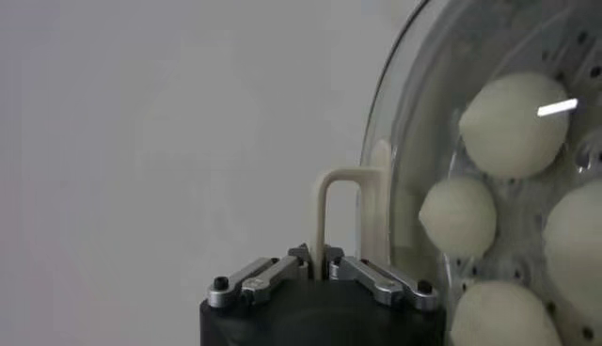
Distance from camera to pixel (151, 91): does it exceed 100 cm? No
Find the distance between pixel (58, 119) and the camera. Tell me briefly. The camera is 52.8 cm from pixel (58, 119).
I want to know how far pixel (162, 80) is from the camera. Tell me briefly. 54.0 cm.
What's the distance from my viewpoint to pixel (335, 223)? Tell me briefly. Estimated at 53.9 cm.
